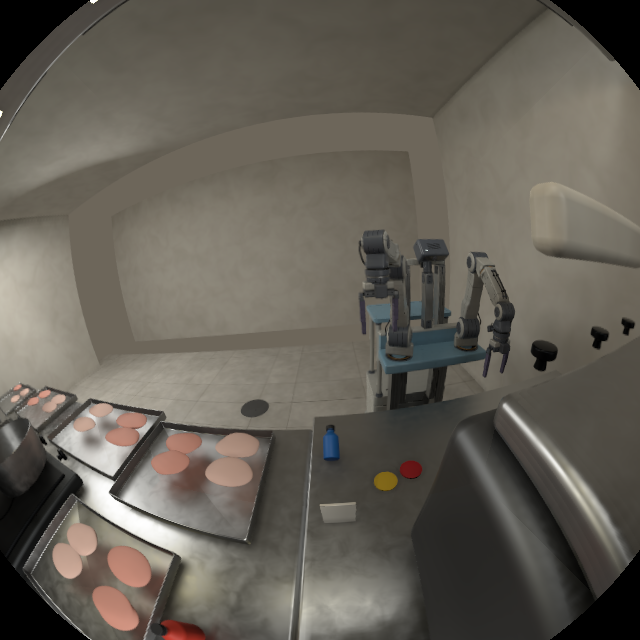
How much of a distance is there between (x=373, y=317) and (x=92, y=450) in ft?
5.691

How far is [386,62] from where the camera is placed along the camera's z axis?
116.0cm

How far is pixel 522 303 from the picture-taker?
149.1 centimetres

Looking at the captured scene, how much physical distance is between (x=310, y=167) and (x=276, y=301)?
103.66 inches

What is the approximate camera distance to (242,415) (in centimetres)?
227.8

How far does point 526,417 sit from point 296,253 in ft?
14.132

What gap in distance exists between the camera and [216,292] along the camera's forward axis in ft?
14.722

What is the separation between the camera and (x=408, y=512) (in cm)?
48.8

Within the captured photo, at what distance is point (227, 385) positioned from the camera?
112.85 inches

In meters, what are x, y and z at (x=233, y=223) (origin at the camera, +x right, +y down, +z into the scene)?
(-1.642, -1.832, 4.053)

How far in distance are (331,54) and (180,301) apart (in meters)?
5.035

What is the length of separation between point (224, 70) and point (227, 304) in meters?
4.057

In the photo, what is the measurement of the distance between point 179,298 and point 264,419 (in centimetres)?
372.8

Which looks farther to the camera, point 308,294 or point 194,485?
point 308,294

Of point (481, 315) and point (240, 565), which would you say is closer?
point (240, 565)

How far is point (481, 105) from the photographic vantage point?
3.926 ft

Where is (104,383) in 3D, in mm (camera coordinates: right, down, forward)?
(-3835, 1130, 2884)

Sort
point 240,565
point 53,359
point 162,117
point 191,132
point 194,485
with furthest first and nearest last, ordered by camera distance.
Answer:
1. point 53,359
2. point 191,132
3. point 162,117
4. point 194,485
5. point 240,565

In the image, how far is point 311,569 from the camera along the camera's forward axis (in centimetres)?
35.6

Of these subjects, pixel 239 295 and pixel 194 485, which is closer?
pixel 194 485

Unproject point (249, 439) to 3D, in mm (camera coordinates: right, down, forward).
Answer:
(-263, 446, 783)

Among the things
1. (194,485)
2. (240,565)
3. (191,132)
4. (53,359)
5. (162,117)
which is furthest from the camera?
(53,359)

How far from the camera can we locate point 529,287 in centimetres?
138.0
